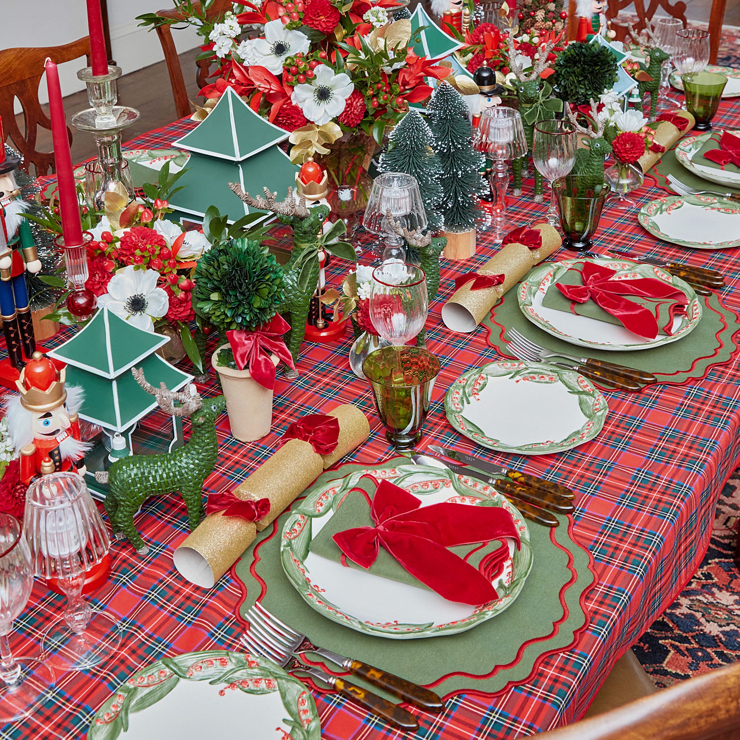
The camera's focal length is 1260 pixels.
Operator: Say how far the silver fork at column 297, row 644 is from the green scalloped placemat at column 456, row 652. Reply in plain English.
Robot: Approximately 0.17 m.
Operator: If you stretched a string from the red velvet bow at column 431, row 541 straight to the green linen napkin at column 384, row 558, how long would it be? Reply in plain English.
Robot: They're about 0.06 m apart.
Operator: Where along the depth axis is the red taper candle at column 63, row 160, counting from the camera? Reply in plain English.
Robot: Close to 1.46 m.
